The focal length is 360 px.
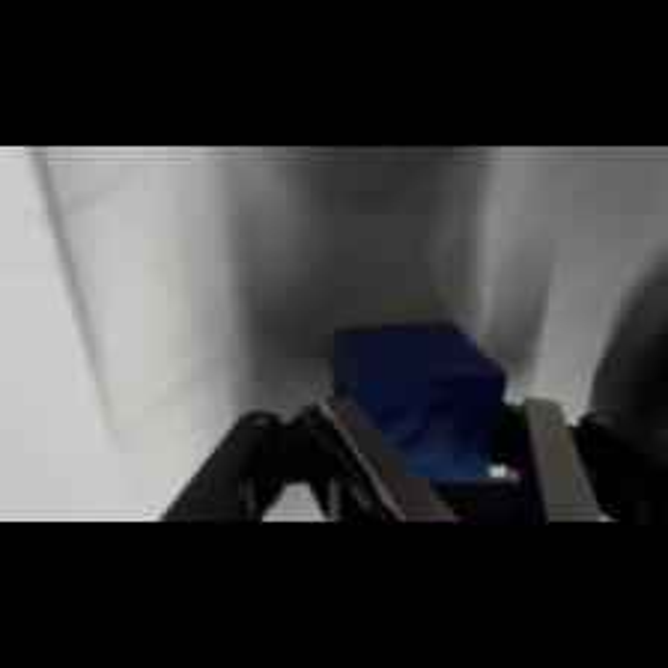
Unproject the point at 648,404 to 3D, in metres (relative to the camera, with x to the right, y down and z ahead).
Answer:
(0.157, 0.033, 0.181)

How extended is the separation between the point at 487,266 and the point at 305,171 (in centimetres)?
8.6

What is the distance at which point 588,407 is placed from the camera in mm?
181

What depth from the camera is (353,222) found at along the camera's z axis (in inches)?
5.85

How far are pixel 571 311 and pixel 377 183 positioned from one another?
105 millimetres

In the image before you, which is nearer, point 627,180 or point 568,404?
point 627,180

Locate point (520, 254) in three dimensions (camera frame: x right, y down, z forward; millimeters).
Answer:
(79, -36, 154)

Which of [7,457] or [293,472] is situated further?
[7,457]

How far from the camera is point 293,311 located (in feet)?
0.529

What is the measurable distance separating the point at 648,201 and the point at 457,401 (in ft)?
0.394

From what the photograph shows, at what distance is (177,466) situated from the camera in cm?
18.9

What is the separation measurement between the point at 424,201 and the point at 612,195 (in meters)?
0.077

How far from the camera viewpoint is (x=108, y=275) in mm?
154

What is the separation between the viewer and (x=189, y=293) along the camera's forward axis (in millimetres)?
158

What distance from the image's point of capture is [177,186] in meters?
0.142

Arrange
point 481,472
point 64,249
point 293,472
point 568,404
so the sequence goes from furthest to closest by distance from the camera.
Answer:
point 568,404, point 64,249, point 481,472, point 293,472

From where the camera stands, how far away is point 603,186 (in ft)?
0.476

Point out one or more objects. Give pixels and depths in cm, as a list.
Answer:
- blue cube [418,395]: 11.9 cm
